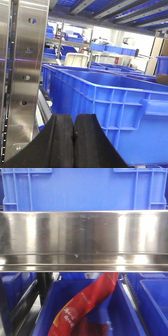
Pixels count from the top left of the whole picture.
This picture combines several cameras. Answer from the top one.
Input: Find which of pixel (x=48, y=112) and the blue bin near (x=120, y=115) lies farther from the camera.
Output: pixel (x=48, y=112)
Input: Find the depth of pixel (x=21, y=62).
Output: ~11.1 in
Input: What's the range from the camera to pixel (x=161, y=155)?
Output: ~15.6 in
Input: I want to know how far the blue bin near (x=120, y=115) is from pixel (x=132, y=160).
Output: ~4.0 in
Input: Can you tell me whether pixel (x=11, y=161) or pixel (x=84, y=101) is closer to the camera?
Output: pixel (x=11, y=161)
